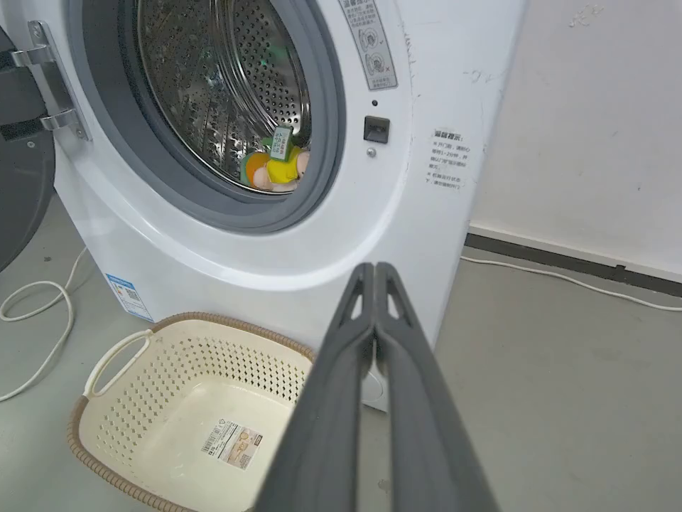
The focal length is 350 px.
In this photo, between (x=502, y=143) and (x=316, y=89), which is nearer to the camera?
(x=316, y=89)

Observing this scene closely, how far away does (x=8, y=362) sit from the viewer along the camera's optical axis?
688 mm

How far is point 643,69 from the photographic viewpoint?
568 mm

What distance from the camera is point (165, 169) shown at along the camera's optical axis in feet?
1.61

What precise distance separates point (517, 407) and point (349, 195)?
1.680ft

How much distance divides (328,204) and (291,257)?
10.6 cm

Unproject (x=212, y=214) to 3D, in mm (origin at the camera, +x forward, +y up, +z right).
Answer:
(473, 56, -170)

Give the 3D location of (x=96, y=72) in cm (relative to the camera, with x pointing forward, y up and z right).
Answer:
(41.5, 21.6, -28.8)

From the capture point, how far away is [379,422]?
0.57m

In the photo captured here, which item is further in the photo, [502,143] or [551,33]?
[502,143]

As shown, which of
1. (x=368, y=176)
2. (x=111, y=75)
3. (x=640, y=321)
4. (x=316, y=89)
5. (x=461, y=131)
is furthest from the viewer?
(x=640, y=321)

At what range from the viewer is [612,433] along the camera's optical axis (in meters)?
0.55

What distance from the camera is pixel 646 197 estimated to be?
0.68 m

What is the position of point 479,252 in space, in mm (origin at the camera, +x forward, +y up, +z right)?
(925, 11, 377)

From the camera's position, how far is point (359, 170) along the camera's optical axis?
340 mm

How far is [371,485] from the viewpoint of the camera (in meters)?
0.51

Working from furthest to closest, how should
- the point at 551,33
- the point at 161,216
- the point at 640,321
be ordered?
the point at 640,321 > the point at 551,33 > the point at 161,216

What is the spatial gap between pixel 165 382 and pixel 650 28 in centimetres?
102.3

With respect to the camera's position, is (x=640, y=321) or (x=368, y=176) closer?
(x=368, y=176)

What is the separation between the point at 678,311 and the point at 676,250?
14.9 cm

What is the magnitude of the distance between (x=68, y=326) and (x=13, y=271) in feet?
1.03

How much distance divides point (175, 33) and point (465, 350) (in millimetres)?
713

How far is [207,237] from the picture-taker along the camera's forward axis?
1.662 ft
